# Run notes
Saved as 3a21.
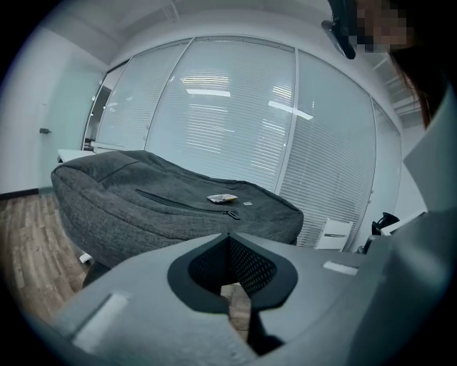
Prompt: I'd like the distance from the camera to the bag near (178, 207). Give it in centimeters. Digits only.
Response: 14.4

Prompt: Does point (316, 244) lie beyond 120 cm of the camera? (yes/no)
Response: No.

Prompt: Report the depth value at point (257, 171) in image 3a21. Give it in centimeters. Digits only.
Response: 73.3

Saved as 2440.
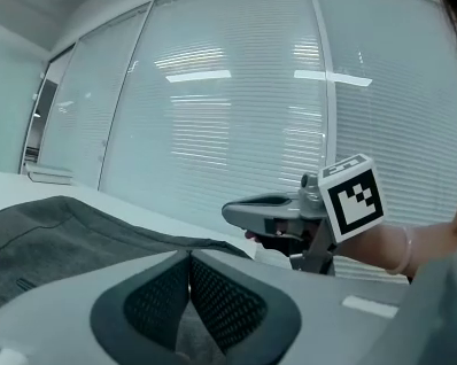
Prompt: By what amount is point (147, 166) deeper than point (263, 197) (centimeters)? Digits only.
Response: 52.3

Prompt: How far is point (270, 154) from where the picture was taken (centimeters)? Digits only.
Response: 67.3

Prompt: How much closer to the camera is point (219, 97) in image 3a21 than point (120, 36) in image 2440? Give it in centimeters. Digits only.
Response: 22.5

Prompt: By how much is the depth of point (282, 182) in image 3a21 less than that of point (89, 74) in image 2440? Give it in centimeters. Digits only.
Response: 27.9

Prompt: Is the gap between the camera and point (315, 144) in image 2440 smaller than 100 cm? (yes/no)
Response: Yes.

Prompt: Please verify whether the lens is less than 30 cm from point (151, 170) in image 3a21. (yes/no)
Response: Yes.

